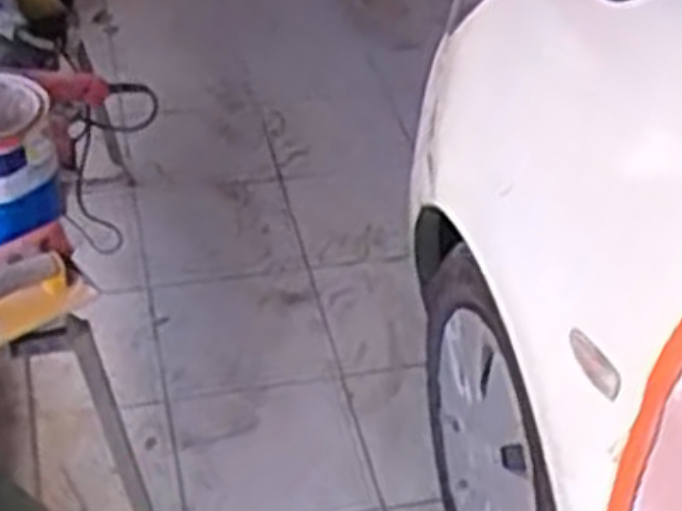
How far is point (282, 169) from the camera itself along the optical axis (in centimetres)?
279.6

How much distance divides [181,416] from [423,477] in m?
0.454

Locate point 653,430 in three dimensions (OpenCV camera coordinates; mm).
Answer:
(268, 150, 1043)

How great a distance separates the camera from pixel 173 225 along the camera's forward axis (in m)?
2.558

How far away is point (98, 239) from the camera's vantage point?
2255mm

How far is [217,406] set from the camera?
2.126 metres

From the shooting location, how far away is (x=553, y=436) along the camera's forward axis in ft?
4.190

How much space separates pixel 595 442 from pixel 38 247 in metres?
0.784

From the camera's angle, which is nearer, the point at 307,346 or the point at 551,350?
the point at 551,350

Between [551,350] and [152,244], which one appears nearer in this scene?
[551,350]

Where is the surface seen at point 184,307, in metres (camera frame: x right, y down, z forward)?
(-0.301, 0.100, 2.357)

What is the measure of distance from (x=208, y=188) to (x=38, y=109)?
102.7 centimetres

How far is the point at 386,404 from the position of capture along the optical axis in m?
2.074

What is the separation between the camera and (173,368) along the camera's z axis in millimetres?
2193

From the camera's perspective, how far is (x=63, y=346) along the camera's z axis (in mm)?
1587

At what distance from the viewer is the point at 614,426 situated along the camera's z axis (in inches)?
44.39

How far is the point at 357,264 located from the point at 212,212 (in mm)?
346

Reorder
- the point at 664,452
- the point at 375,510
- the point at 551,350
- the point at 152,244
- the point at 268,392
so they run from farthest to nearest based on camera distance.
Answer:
the point at 152,244
the point at 268,392
the point at 375,510
the point at 551,350
the point at 664,452

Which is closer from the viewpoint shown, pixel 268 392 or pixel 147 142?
pixel 268 392

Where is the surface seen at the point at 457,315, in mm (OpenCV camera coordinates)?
(160, 83, 1679)

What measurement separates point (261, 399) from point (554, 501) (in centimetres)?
89.1

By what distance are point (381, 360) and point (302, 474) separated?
0.976 feet

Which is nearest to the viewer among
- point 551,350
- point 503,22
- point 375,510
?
point 551,350
